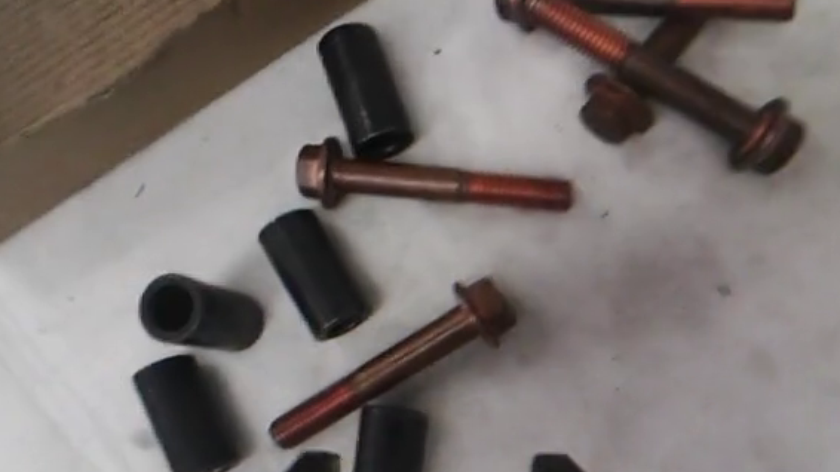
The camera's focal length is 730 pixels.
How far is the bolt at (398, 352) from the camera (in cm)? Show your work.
Physical size: about 6.6 cm
Opposite edges: (291, 409), (505, 297)
Size in the image = sqrt((505 - 291)^2 + (409 - 297)^2) = 242 px
Depth = focal length * physical size / size in the image = 730 * 6.6 / 242 = 19.9 cm
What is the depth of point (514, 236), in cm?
20.8
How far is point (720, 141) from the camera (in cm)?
20.6
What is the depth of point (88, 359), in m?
0.216
